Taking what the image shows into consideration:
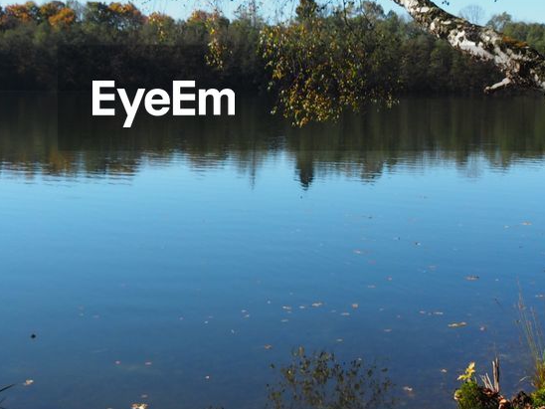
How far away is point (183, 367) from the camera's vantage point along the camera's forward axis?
30.6 feet

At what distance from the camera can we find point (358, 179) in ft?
79.5

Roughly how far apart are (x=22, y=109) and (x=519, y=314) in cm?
5336

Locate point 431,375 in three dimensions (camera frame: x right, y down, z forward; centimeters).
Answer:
(150, 160, 908)

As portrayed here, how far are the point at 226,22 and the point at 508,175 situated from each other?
16.6 meters

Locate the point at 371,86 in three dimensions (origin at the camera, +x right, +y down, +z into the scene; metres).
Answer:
(1.06, -1.28, 9.89)

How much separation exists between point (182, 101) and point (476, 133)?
24.1 m

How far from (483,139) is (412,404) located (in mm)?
30076

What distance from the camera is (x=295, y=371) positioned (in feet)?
30.1

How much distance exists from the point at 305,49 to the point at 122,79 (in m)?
66.3

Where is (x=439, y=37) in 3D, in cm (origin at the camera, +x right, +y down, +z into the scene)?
(149, -149, 817)

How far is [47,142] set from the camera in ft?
116

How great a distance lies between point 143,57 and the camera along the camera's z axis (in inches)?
2867

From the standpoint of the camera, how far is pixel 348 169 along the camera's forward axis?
26.3 meters

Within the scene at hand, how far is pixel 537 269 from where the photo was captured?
14.0m

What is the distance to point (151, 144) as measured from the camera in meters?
33.9

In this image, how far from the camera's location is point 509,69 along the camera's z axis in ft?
24.7
